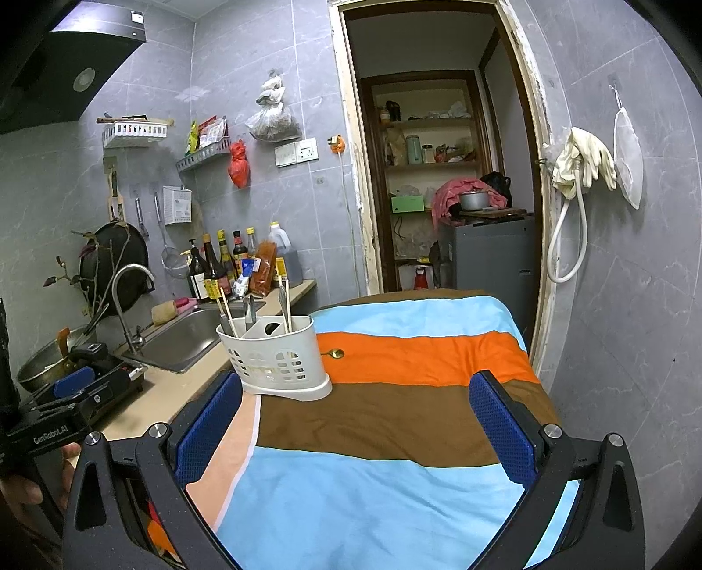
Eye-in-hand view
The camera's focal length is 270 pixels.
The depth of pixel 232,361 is 0.443m.
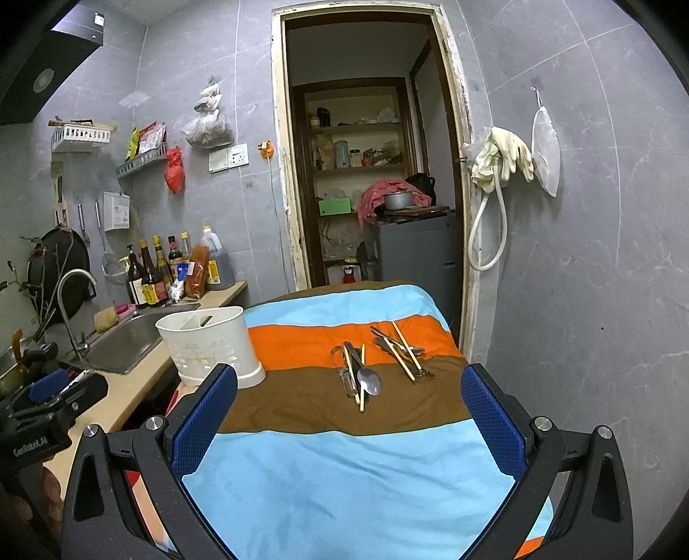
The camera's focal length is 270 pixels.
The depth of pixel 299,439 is 0.293m.
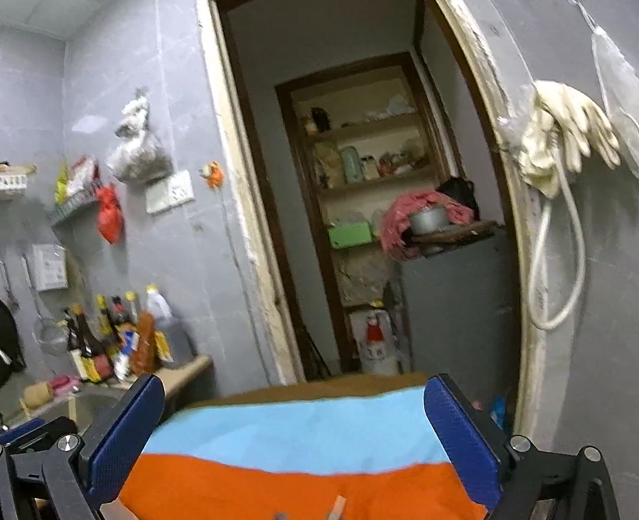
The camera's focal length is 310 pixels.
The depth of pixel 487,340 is 1.059m.
